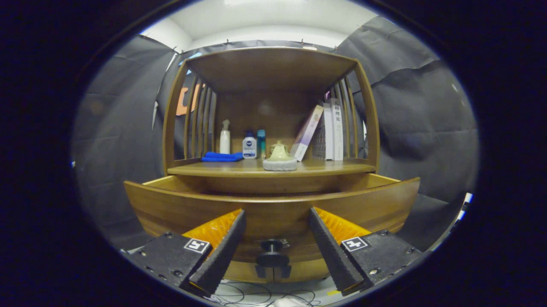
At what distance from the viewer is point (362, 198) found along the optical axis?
140 mm

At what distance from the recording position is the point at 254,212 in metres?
0.134

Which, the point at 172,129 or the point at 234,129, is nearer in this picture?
the point at 172,129

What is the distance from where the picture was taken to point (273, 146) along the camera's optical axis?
0.527 m

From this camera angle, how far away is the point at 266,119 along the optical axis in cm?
59.4

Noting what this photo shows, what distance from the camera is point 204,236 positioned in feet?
0.253

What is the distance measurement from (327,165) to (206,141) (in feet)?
1.491

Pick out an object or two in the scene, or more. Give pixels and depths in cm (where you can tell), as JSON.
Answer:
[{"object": "white-and-blue bottle", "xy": [249, 144], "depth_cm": 55.6}, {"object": "pale green lidded pot", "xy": [280, 157], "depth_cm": 29.0}, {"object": "white pump bottle", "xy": [225, 137], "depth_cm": 54.4}, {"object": "folded blue cloth", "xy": [222, 157], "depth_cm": 45.5}, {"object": "wooden countertop", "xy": [333, 167]}, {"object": "small dark knob", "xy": [272, 246]}]

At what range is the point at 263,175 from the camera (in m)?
0.270

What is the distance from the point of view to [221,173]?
26.5 centimetres

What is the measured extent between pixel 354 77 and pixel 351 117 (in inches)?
33.02

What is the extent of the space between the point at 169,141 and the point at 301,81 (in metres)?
0.515

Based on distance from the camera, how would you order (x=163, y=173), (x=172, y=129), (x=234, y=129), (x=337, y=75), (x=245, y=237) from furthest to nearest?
(x=163, y=173), (x=234, y=129), (x=337, y=75), (x=172, y=129), (x=245, y=237)

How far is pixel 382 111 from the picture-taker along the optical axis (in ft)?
2.094

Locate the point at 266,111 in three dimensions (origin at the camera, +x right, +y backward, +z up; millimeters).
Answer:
(-51, -590, 226)

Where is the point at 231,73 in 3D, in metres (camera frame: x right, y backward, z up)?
(-0.165, -0.390, 0.342)

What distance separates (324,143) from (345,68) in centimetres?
33.2

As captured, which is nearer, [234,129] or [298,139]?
[298,139]
